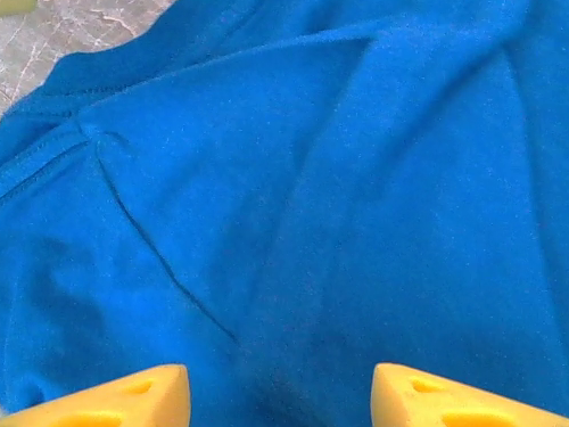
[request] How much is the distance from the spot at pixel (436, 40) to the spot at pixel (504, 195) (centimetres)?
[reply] 5.4 cm
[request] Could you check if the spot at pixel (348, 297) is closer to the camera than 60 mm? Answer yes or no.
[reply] No
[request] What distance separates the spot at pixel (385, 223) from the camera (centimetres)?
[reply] 13.9 cm
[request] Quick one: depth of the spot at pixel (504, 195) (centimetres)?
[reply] 13.9 cm
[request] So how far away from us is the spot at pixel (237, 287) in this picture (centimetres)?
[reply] 14.1 cm
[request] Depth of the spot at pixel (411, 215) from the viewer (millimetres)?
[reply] 139 mm
